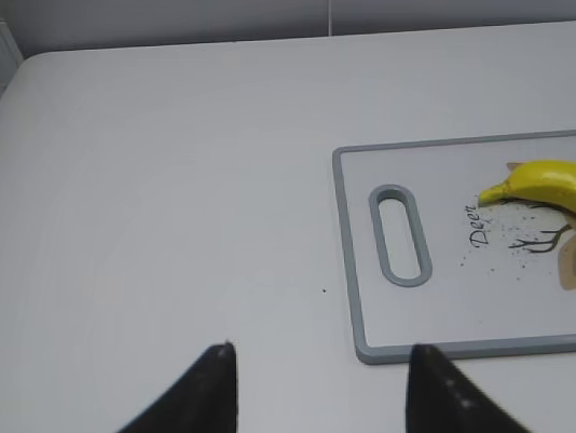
Exercise: find the lateral displacement from the fingertips to the banana. Use a full sentence.
Answer: In the left-right direction, the banana is displaced from the claw by 8.2 in to the right.
How much approach distance remains between the fingertips and the banana? Use a full sentence.
Answer: For the fingertips to be even with the banana, the arm must advance 12.8 in.
